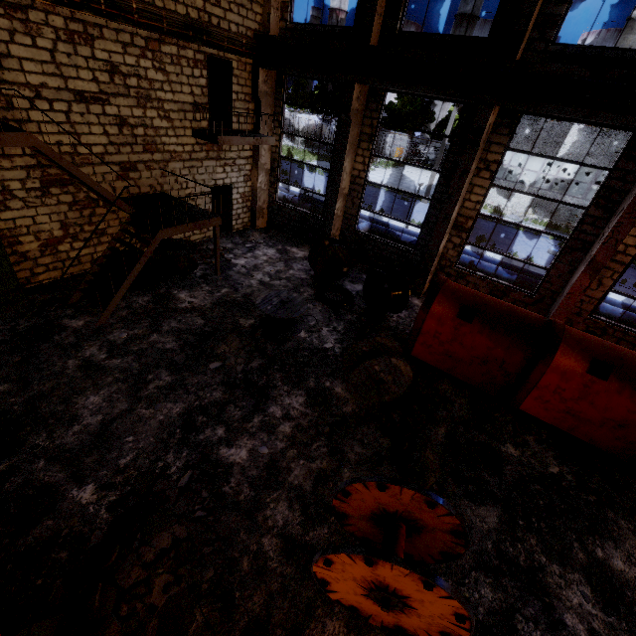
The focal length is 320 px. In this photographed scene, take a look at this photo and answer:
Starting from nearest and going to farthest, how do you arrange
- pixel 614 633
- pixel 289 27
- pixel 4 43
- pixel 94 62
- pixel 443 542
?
pixel 443 542 → pixel 614 633 → pixel 4 43 → pixel 94 62 → pixel 289 27

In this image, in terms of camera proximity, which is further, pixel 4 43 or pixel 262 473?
pixel 4 43

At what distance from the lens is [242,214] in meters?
15.5

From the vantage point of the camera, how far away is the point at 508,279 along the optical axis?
1423cm

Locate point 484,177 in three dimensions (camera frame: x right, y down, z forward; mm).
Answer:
(5529, -4671, 10562)

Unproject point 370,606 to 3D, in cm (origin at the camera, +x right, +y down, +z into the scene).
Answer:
(70, 385, 424)

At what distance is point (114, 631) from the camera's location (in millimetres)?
3926

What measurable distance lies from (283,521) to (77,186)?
1061 cm

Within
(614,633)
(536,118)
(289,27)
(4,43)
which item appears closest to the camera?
(614,633)

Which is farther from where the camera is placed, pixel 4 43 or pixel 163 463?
pixel 4 43

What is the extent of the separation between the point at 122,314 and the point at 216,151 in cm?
768

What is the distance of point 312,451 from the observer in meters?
6.45

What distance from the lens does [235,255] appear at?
1330cm

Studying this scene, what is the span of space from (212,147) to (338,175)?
5.10 m

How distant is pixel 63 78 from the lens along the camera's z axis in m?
8.16

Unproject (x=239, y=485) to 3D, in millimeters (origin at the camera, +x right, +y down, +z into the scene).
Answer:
(-1409, 3024, 5742)

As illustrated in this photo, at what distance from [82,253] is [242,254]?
5492 mm

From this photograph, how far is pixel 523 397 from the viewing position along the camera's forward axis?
8062mm

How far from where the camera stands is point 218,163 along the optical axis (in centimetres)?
1309

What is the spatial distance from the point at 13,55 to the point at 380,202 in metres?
23.2

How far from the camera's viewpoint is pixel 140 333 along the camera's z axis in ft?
28.1

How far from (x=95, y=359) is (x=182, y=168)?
7.85m

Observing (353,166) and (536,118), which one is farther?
(536,118)
